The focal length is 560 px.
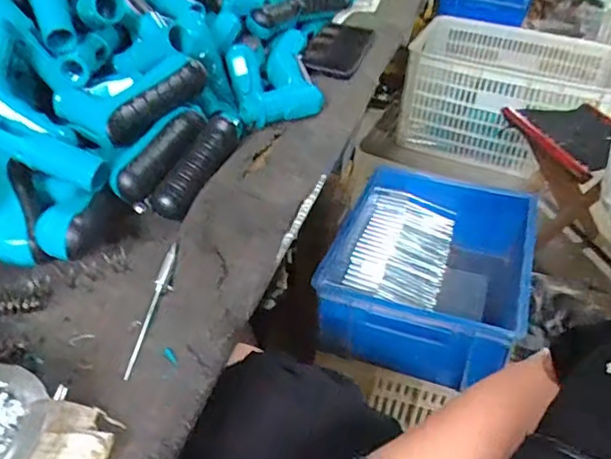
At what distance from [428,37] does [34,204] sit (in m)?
1.726

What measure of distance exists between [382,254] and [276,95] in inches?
14.96

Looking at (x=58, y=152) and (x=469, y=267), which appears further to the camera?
(x=469, y=267)

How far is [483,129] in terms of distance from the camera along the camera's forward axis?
1.767 metres

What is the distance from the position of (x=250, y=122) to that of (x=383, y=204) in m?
0.429

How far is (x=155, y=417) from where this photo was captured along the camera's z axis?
0.340 metres

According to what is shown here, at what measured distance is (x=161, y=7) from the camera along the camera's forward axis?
0.651 metres

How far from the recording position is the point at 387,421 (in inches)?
19.36

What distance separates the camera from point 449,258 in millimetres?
935

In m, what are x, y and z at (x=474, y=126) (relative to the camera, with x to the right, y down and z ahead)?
(0.530, -0.324, 1.760)

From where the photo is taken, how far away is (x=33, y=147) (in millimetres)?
454

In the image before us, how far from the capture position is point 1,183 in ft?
1.471

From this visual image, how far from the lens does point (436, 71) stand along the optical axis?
1.684m

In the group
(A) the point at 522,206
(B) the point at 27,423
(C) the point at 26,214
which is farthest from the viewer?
(A) the point at 522,206

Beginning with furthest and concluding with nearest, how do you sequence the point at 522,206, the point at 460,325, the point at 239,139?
the point at 522,206 > the point at 460,325 > the point at 239,139

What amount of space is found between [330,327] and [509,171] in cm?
127.5

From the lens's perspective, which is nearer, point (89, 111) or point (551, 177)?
point (89, 111)

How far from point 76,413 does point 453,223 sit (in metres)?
0.745

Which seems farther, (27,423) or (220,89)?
(220,89)

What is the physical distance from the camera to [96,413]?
0.332 metres

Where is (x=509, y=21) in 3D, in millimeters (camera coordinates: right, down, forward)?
(777, -789, 2129)

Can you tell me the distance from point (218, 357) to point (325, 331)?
15.13 inches

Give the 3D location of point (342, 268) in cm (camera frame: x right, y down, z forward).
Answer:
(5.5, 5.7, 82.2)
